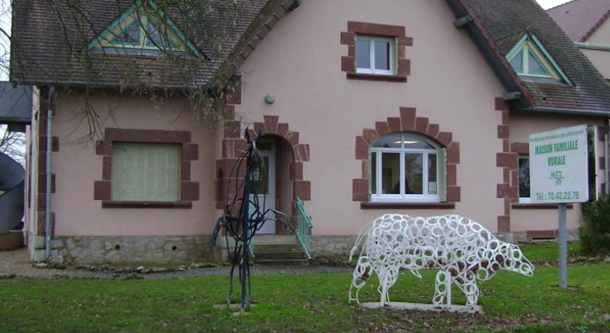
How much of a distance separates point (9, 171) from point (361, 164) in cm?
1335

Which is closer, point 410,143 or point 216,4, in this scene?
point 216,4

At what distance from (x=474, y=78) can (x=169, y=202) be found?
7879mm

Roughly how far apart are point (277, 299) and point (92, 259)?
25.6ft

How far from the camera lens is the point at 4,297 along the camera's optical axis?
10950 mm

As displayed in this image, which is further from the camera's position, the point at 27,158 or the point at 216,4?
the point at 27,158

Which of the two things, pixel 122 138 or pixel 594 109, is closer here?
pixel 122 138

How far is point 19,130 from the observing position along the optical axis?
2306 cm

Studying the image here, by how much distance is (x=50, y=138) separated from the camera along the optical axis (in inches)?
661

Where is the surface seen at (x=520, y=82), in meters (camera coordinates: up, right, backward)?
(2.03, 5.17, -18.26)

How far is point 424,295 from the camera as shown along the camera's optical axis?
1114 centimetres

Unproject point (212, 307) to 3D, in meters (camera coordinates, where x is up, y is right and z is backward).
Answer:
(-1.80, -1.18, -9.93)

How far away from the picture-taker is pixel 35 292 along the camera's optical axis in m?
11.5

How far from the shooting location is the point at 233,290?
11.6m

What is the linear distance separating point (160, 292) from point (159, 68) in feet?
17.1

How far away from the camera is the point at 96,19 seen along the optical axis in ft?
58.0

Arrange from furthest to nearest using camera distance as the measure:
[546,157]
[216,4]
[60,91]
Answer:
[60,91] → [216,4] → [546,157]

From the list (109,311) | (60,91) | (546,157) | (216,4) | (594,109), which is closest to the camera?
(109,311)

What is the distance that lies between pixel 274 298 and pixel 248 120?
6.89 metres

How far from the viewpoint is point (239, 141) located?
1699cm

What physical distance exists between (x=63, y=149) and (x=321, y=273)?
662cm

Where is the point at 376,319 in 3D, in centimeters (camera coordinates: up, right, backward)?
(-185, 87, -935)

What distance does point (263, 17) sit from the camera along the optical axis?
16923 millimetres
